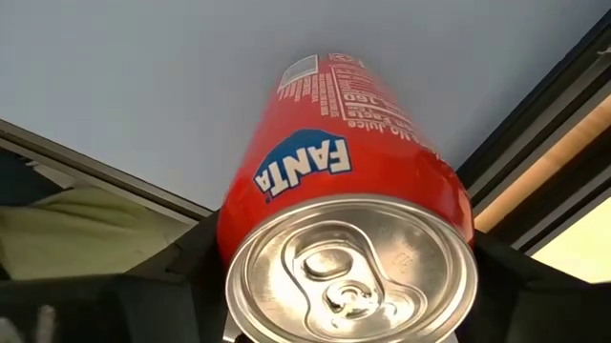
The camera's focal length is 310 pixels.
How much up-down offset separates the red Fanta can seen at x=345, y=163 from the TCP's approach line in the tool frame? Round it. 3 centimetres up.
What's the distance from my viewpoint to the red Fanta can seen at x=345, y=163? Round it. The red Fanta can seen at x=345, y=163 sits about 6 centimetres away.
